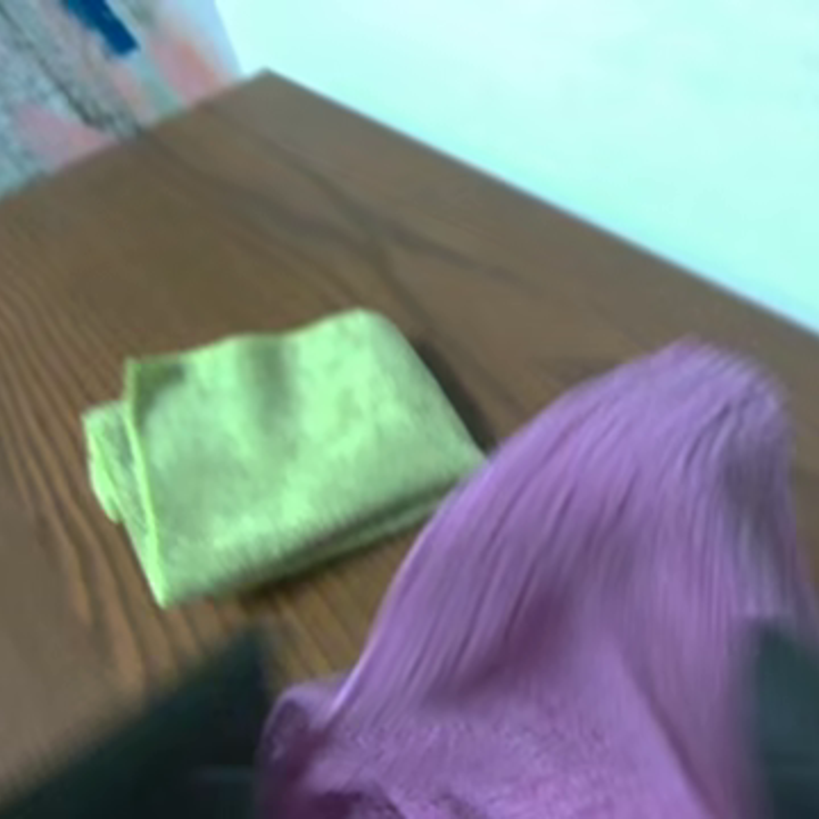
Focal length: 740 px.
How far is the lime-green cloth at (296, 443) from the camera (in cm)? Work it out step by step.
True size ~ 15.7 cm
Endpoints: (98, 497), (449, 403)
Apparent size = sqrt((449 - 98)**2 + (497 - 403)**2) = 363 px
Depth = focal length * true size / apparent size = 740 * 15.7 / 363 = 32.0 cm
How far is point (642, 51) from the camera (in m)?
0.385
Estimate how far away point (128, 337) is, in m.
0.461
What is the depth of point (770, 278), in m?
0.399
